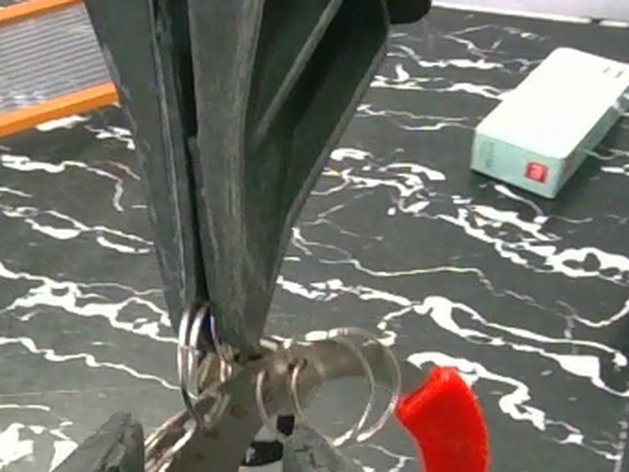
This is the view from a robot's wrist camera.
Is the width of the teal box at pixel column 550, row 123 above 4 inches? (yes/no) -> No.
